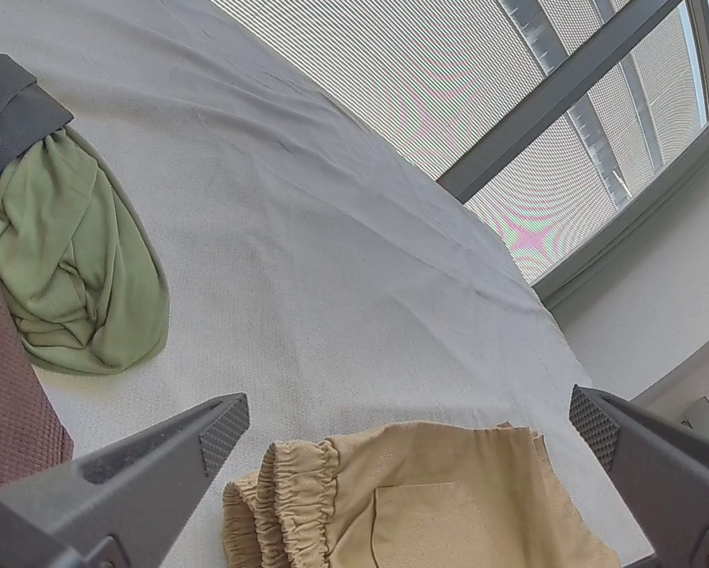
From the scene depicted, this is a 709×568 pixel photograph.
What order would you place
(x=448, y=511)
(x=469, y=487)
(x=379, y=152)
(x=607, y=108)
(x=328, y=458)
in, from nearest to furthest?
(x=328, y=458), (x=448, y=511), (x=469, y=487), (x=379, y=152), (x=607, y=108)

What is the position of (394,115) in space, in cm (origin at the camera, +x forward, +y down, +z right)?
(120.6, -63.3, 14.2)

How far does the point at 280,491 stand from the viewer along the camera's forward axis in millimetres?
144

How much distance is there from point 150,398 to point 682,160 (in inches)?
93.54

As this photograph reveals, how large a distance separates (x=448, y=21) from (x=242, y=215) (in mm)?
1121

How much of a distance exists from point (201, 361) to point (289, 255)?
0.502ft

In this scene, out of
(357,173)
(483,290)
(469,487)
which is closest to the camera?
(469,487)

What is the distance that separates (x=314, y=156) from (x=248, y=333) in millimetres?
387

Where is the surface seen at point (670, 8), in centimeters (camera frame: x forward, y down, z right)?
(79.8, -112.4, 132.7)

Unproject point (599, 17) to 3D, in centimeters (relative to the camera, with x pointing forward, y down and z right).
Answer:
(96.2, -109.9, 102.2)

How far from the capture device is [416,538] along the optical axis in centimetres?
20.8

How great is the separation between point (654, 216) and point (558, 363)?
1.524m

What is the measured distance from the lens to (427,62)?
106.4 cm

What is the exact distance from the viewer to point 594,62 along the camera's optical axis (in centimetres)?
101.8

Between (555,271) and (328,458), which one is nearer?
(328,458)

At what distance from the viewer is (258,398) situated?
0.228 meters

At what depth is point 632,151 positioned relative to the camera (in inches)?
54.54

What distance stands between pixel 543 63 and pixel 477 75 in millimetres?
325

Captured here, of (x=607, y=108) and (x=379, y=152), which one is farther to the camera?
(x=607, y=108)

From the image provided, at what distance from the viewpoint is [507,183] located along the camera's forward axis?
1.437 meters

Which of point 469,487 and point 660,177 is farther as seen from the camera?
point 660,177

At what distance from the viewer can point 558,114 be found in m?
1.164

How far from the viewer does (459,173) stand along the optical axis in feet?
4.620
